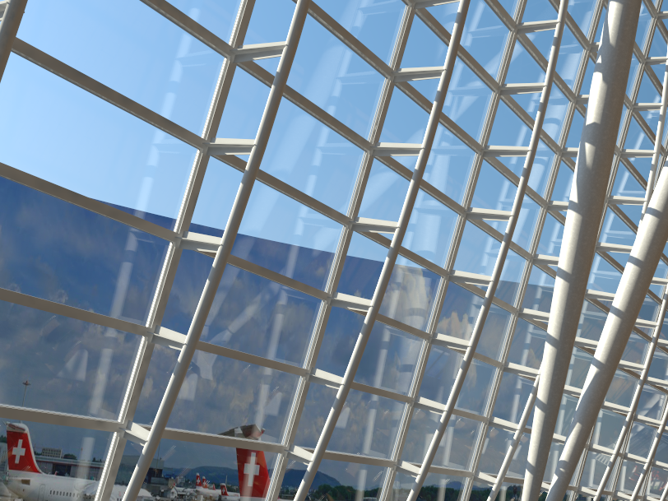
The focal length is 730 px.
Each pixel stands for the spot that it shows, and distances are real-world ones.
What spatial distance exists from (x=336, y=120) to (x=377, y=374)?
3989 mm

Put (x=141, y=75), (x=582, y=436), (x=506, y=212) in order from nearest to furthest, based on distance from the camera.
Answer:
1. (x=141, y=75)
2. (x=506, y=212)
3. (x=582, y=436)

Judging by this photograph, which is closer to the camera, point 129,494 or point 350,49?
point 129,494

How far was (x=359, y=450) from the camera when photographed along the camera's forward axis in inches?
442

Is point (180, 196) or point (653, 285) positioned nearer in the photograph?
point (180, 196)

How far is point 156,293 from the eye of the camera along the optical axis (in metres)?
8.27

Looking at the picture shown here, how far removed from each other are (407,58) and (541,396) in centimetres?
602

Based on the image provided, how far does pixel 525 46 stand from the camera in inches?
531

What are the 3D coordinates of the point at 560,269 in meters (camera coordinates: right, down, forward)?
(3.86, 0.32, 12.34)

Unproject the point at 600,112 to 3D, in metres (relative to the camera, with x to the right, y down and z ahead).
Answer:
(4.37, -2.24, 12.16)

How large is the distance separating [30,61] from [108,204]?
1.52m

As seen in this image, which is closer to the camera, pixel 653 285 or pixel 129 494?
pixel 129 494

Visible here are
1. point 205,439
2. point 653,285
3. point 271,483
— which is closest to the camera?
point 205,439

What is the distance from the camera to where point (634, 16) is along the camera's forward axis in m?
12.2

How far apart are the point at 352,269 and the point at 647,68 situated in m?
10.8

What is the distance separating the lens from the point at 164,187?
8244mm

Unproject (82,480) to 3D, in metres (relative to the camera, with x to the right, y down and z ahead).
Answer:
(-2.76, 2.51, 7.76)

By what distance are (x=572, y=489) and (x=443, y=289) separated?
27.7ft

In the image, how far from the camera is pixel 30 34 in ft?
23.2

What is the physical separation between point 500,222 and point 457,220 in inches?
55.9

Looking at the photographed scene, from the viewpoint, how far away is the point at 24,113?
7058mm

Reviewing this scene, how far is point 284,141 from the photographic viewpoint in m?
9.48

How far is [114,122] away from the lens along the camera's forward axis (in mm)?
7742
